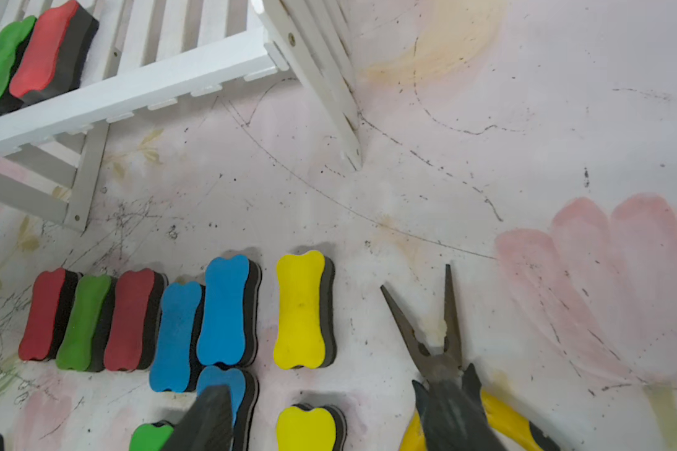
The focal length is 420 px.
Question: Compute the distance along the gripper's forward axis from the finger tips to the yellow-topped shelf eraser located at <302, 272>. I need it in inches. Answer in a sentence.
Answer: Along where the gripper points, the separation between its tips and the yellow-topped shelf eraser located at <302, 272> is 6.5 in.

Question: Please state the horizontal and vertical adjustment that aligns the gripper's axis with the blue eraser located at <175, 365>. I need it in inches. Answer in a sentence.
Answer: The gripper should go 4.2 in to the left and 6.4 in down.

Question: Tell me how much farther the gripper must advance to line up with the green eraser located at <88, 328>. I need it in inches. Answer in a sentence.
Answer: The approach depth from the fingertips to the green eraser located at <88, 328> is about 7.2 in.

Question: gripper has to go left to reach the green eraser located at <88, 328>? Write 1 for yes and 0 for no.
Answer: 1

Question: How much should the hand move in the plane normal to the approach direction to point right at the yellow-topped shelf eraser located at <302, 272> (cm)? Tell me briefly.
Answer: Move 1.6 cm to the left and 10.1 cm down.

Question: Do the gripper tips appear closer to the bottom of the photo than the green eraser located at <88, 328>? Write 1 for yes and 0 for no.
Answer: 1.

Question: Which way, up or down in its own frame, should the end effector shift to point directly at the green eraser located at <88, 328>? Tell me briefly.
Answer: The gripper should go down.

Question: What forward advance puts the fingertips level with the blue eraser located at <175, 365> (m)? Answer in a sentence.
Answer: The forward offset of the blue eraser located at <175, 365> from the gripper's fingertips along the gripper's axis is 0.143 m.

